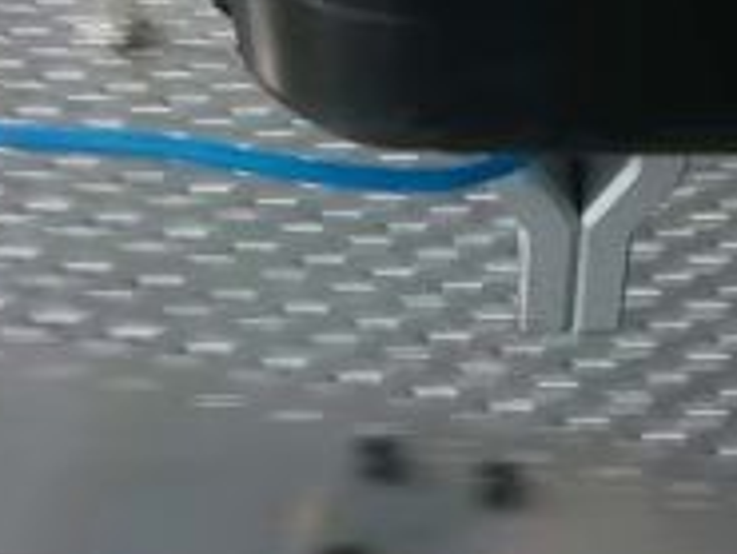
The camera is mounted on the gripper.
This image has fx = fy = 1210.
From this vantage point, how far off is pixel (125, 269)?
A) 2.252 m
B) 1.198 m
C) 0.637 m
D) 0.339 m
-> D
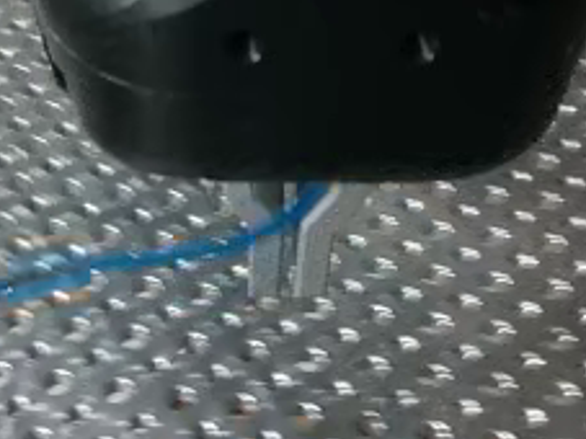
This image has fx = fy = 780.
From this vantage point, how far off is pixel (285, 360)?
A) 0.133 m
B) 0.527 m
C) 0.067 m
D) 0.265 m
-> D
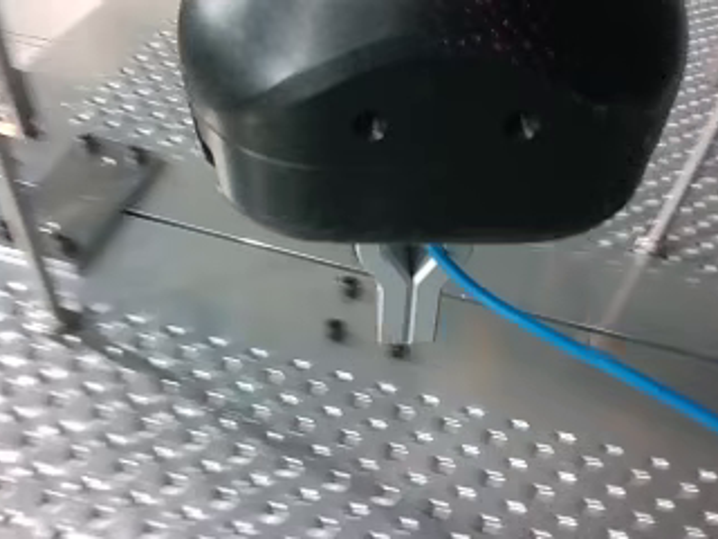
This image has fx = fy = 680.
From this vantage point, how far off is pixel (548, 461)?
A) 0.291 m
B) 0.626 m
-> A
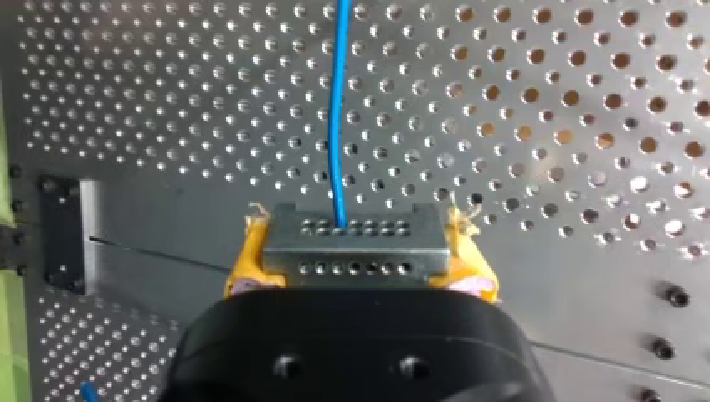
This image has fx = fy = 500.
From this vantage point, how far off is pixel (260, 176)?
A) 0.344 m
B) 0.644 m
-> A
